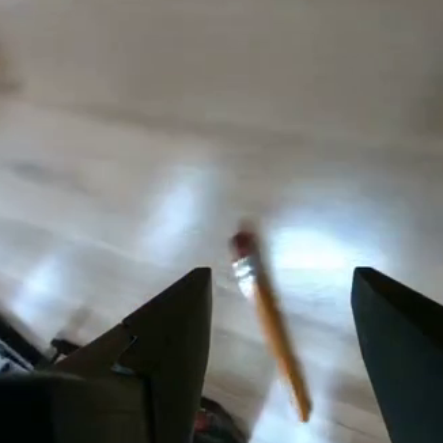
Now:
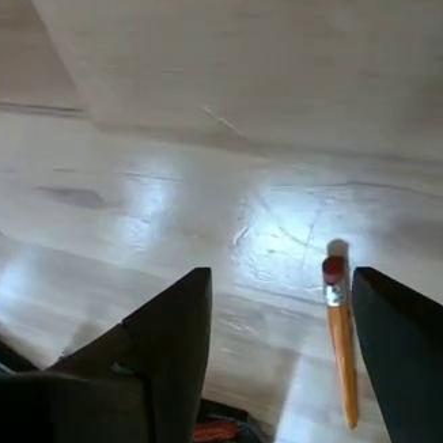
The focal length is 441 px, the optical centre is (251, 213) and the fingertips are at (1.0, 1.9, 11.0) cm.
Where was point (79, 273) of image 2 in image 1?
[84, 260]
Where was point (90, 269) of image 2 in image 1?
[92, 255]
